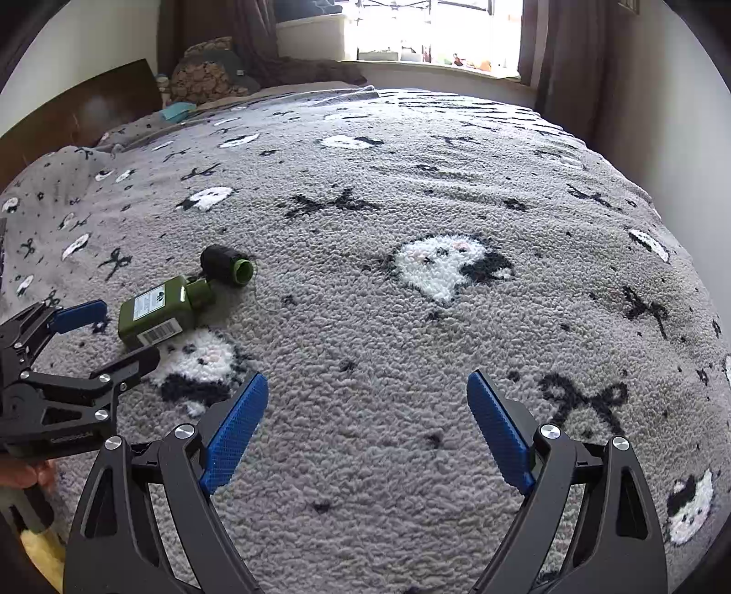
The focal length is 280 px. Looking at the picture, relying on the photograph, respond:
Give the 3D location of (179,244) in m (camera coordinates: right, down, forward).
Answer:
(-0.198, -0.060, 0.251)

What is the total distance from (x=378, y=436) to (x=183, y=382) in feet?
0.416

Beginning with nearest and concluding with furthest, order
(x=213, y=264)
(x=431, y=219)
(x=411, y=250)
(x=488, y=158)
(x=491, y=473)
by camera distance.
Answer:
(x=491, y=473) < (x=213, y=264) < (x=411, y=250) < (x=431, y=219) < (x=488, y=158)

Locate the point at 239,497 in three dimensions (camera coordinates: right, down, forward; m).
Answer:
(-0.064, 0.101, 0.108)

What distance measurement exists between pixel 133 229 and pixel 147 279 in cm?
15.9

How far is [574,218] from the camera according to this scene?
0.843ft

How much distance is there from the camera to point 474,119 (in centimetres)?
51.6

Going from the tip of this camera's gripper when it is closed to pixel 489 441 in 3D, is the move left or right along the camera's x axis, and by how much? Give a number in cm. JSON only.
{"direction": "right", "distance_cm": 4.4}

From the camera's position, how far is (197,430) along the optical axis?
0.224ft

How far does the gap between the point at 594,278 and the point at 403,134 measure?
0.366 m

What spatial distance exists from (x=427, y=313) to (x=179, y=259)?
0.235 metres

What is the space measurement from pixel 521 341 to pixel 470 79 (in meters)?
1.507

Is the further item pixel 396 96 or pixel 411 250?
pixel 396 96

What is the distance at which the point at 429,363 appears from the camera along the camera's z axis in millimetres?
158

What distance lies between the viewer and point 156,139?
69.0 cm

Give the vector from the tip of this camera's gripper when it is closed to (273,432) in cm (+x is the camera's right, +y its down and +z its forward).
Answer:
(-5.0, 3.4, 0.5)

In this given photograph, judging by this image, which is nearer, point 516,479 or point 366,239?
point 516,479

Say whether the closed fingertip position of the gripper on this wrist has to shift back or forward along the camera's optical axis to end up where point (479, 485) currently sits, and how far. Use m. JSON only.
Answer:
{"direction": "back", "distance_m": 0.021}

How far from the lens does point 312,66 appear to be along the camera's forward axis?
41.33 inches

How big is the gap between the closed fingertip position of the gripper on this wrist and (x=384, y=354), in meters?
0.036

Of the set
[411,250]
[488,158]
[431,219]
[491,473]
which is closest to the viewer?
[491,473]

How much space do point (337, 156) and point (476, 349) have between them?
317 mm

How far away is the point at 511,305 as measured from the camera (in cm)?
18.2

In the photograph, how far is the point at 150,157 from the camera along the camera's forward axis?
53.1 centimetres

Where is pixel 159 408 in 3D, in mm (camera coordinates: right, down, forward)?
(-133, 70, 137)

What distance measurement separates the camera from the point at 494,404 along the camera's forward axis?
0.086 meters
